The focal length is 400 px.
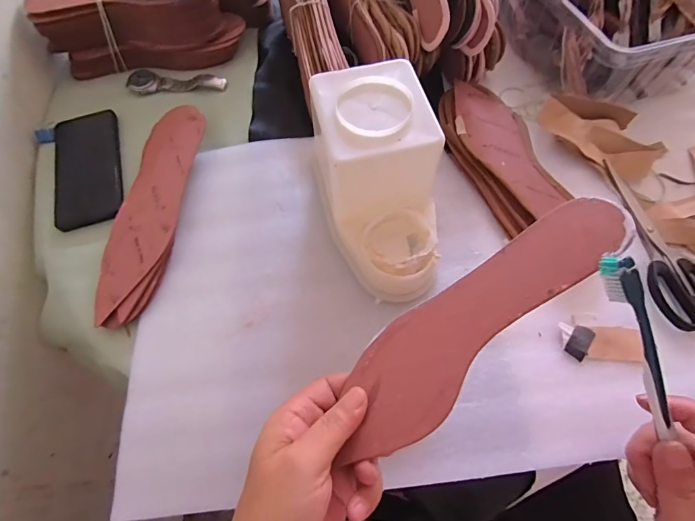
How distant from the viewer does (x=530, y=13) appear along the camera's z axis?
0.490 m

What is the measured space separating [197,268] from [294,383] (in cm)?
15.2

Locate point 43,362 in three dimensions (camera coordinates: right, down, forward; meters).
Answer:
(-0.383, 0.128, 0.497)

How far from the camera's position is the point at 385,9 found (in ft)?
1.580

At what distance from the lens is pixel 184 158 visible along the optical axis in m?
0.452

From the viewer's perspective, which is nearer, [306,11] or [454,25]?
[454,25]

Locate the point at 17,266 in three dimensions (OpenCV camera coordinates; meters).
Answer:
(-0.394, 0.007, 0.471)

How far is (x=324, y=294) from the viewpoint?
15.15 inches

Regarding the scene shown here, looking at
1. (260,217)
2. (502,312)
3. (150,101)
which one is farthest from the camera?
(150,101)

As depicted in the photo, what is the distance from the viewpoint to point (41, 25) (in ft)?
1.677

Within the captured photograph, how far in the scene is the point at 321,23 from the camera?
0.482 meters

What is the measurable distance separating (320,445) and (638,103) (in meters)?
0.556

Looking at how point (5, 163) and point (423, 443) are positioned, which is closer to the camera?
point (423, 443)

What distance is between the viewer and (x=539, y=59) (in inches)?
20.05

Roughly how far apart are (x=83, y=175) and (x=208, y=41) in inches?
9.30

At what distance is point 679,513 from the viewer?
0.241 metres

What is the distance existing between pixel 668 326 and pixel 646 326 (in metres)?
0.180

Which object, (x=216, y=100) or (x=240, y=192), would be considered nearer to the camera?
(x=240, y=192)

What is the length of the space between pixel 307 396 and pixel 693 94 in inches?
23.37

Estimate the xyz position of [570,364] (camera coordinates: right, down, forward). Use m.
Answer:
(0.196, 0.091, 0.347)

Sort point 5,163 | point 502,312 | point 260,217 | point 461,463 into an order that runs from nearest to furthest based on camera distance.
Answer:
point 502,312
point 461,463
point 260,217
point 5,163

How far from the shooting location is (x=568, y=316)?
0.365 m

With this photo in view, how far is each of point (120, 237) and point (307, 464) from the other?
1.063ft
